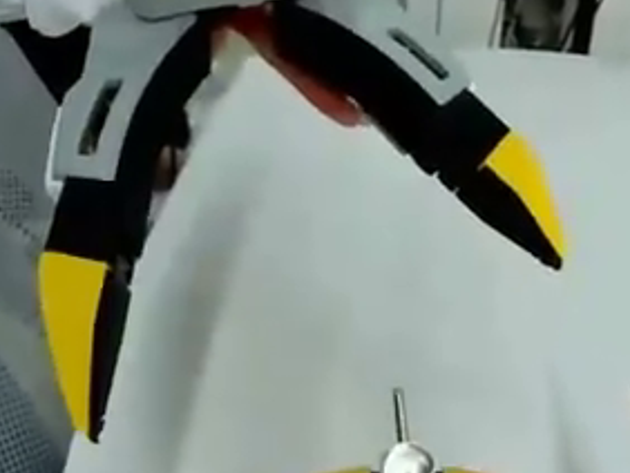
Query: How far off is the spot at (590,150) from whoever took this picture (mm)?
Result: 295
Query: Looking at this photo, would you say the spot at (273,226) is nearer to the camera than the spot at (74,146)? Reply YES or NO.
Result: NO
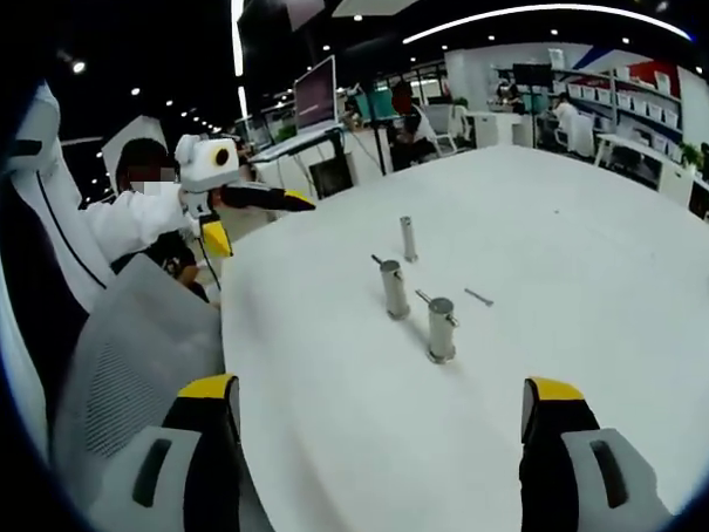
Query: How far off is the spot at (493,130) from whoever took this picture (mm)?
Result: 2558
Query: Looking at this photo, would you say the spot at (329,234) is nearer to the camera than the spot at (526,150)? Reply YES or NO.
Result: YES
